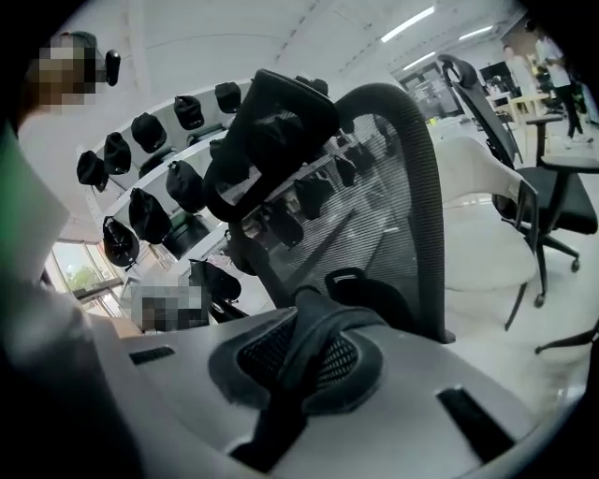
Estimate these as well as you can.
* **pixel (289,227) or pixel (413,209) in front:** pixel (413,209)
* **closer to camera (pixel (380,205) vs pixel (314,204)):** pixel (380,205)
* **point-to-point distance pixel (381,271)–pixel (380,205) (cm):** 11.1
* **distance from camera to pixel (395,187) (cm):** 16.6
* **depth at pixel (381,271) (cm):** 21.8
* **sensor-to-pixel (333,146) distance (cm):** 19.5
